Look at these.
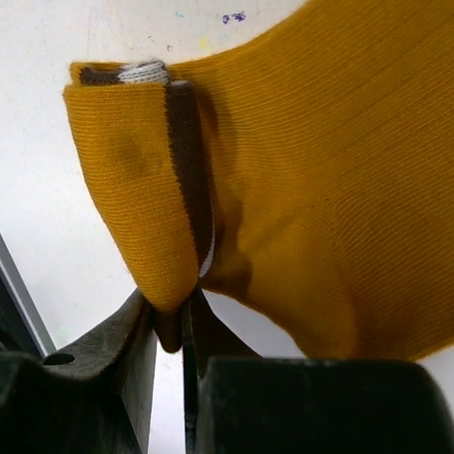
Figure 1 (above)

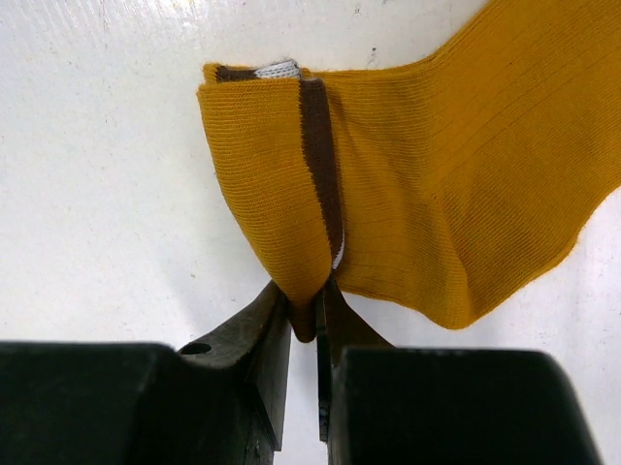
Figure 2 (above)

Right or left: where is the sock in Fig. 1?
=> right
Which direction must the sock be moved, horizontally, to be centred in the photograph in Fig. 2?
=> left
